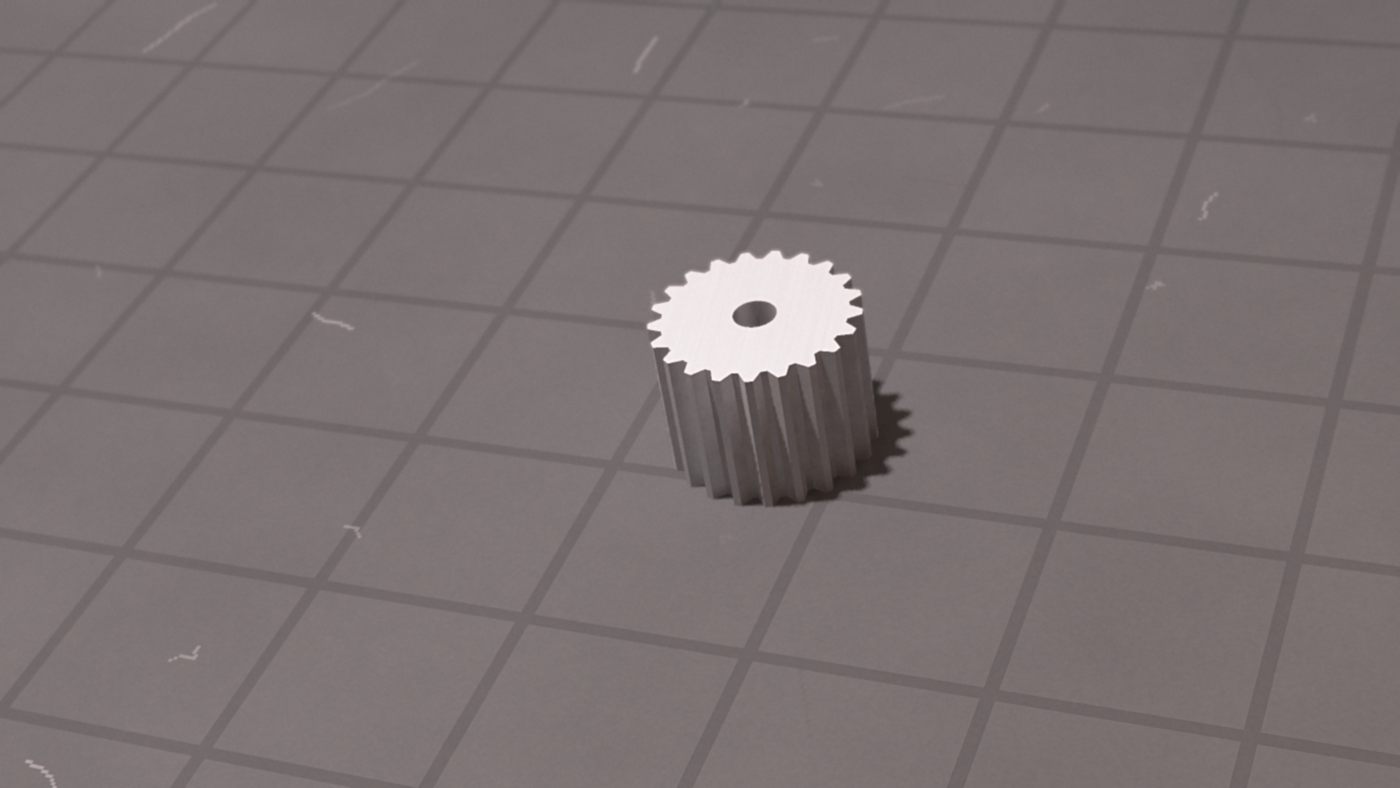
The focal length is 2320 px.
Question: I'd like to know the width of the gear.
Answer: 2.8 centimeters

Question: The gear is how far from the camera?
Answer: 29.8 centimeters

